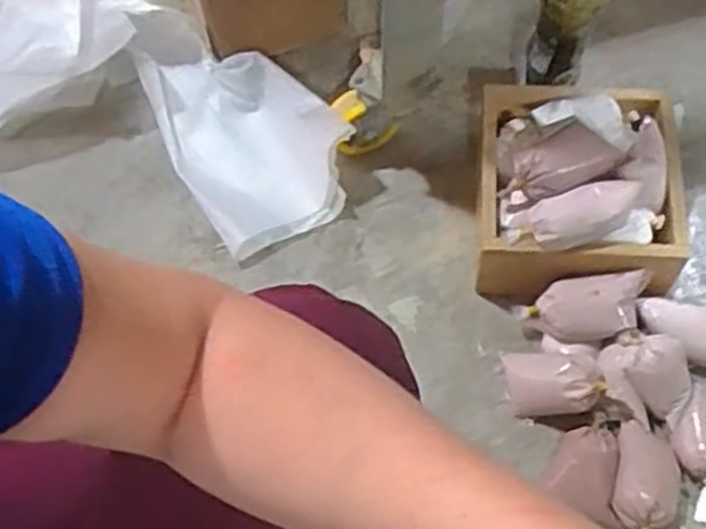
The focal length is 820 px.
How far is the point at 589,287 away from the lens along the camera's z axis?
0.724 metres

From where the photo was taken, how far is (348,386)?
317 mm

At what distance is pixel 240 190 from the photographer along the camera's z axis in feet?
2.766

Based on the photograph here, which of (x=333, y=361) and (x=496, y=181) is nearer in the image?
(x=333, y=361)

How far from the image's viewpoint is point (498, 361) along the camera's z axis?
755mm

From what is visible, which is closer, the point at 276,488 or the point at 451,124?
the point at 276,488

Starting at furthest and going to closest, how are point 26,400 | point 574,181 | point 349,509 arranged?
point 574,181
point 349,509
point 26,400

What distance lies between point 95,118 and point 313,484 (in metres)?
0.697

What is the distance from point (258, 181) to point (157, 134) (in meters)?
0.127

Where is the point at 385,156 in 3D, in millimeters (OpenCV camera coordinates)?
(35, -114, 881)

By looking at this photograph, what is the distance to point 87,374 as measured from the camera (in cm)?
27.5

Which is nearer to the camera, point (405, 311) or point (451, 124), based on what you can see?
point (405, 311)

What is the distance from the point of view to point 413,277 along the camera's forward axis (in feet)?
2.641

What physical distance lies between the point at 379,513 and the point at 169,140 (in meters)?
0.662

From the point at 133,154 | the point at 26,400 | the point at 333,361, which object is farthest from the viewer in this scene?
the point at 133,154

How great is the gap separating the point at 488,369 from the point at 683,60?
43.9 centimetres

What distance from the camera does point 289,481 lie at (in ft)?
1.000

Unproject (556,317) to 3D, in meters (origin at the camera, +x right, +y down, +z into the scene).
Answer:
(0.181, 0.047, 0.720)

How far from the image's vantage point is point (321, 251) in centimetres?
82.8

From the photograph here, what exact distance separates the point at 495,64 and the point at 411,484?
70.6 cm

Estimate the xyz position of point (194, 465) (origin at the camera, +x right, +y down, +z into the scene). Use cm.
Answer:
(-6.4, 8.1, 33.2)

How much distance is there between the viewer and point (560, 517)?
0.265m

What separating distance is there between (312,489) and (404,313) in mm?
490
